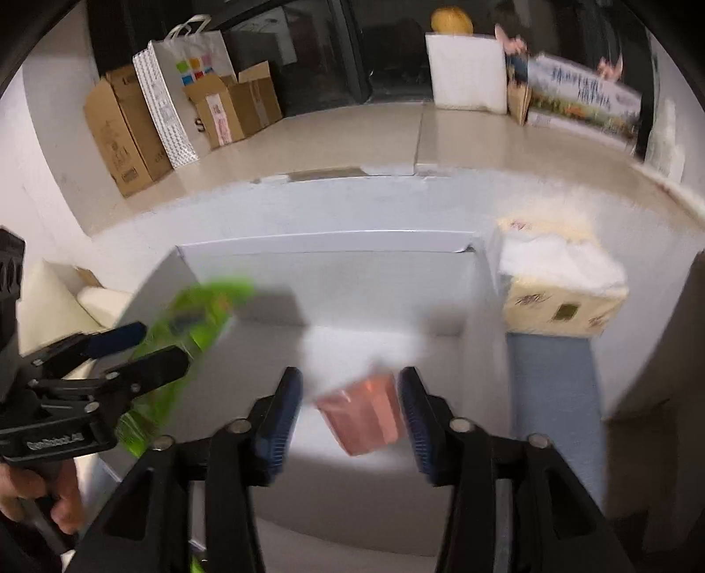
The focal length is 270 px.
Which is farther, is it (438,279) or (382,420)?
(438,279)

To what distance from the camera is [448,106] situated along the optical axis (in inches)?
16.80

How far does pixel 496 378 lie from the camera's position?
11.2cm

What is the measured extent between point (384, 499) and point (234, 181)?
0.382 metres

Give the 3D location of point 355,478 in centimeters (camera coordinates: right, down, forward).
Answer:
(0.7, 13.2, 17.7)

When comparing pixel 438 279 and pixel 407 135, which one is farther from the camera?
pixel 407 135

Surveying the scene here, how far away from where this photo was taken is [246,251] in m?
0.224

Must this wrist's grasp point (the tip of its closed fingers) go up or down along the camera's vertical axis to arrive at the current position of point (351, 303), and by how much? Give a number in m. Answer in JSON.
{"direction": "up", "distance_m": 0.038}

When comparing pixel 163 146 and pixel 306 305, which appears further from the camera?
pixel 163 146

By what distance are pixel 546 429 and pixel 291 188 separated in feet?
1.154

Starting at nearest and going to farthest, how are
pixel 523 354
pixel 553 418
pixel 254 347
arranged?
pixel 553 418 < pixel 523 354 < pixel 254 347

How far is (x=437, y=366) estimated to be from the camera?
0.227 metres

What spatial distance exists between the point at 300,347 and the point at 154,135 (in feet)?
2.350

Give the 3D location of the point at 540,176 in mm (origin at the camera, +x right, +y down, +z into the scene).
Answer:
(191, -126, 194)

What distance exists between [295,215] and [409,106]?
0.435 meters

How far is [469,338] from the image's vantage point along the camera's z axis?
197 millimetres

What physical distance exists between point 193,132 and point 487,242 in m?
0.709

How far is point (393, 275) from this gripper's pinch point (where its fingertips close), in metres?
0.100

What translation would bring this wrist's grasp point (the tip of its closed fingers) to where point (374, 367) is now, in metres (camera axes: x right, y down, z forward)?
(0.024, 0.020, 0.110)

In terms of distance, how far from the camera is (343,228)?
0.310 metres

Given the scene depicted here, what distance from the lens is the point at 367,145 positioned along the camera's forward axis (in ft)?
0.991

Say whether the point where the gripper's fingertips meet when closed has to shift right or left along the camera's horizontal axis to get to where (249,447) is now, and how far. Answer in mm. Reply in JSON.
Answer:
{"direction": "left", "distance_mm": 30}

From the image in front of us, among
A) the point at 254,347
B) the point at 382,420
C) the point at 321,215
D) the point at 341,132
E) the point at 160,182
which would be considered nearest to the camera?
the point at 382,420

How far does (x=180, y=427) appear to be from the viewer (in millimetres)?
222

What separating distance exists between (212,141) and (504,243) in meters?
0.720

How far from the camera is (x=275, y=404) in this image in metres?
0.088

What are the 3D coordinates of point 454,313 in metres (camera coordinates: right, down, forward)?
(0.091, 0.007, 0.218)
